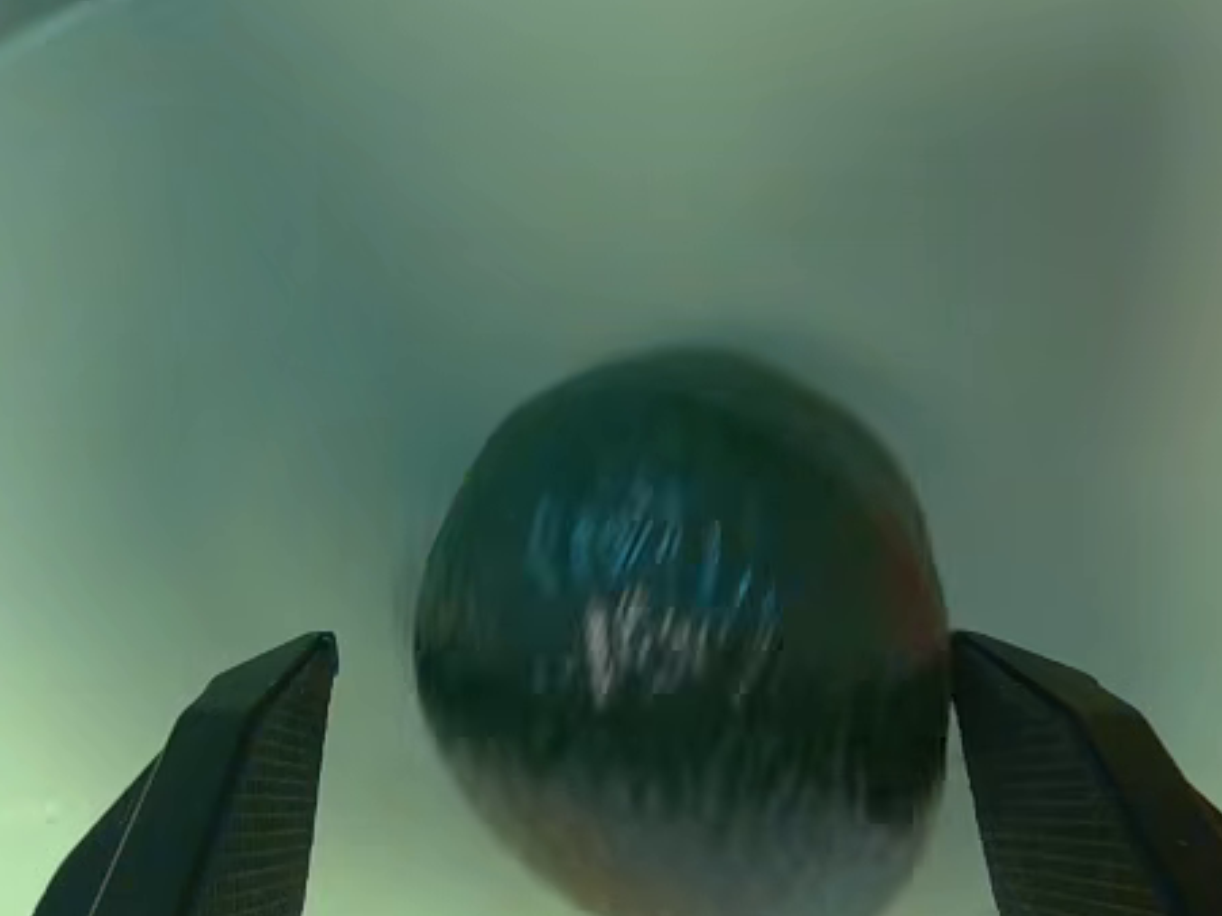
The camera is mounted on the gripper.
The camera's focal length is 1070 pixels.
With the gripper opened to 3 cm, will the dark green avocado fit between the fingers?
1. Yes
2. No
2.
